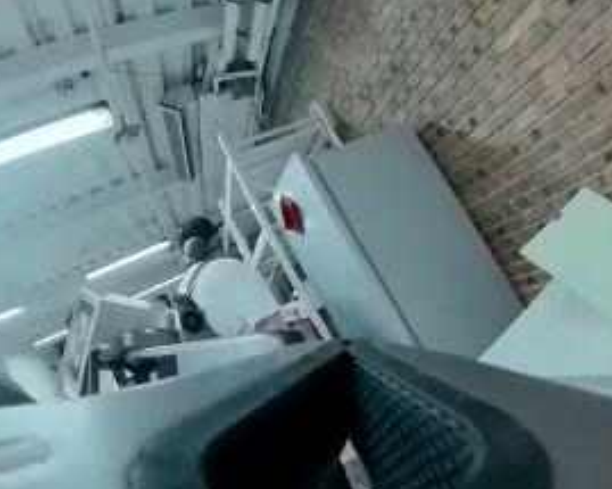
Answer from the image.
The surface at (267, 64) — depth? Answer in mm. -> about 2426 millimetres
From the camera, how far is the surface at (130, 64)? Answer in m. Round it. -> about 2.06 metres
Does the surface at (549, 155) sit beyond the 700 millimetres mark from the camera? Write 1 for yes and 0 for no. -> 1
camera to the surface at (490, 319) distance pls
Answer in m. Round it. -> about 1.18 metres
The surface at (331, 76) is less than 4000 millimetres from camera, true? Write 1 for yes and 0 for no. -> 1
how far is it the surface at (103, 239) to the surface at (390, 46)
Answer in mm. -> about 4175 millimetres
